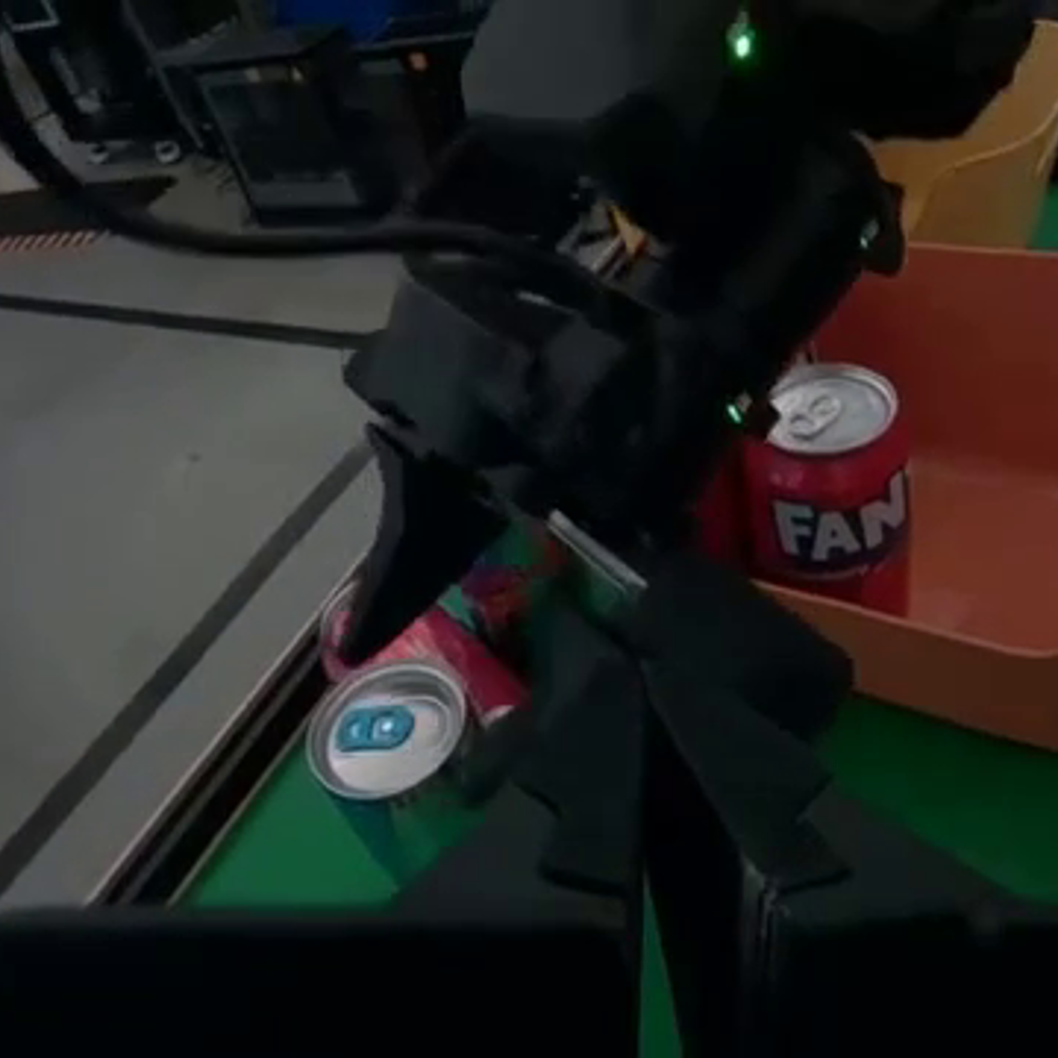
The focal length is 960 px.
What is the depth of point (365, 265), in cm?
274.8
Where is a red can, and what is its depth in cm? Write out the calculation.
Pixel: (830, 468)
Edge pixels: (747, 489), (906, 489)
Size in pixels = 906 - 747 = 159 px
Real size ≈ 6.0 cm
Depth = focal length × real size / size in pixels = 960 × 6.0 / 159 = 36.2 cm
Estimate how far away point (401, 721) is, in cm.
29.8
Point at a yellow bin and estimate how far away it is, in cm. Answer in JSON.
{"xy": [974, 177], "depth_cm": 49.6}
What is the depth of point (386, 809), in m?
0.283
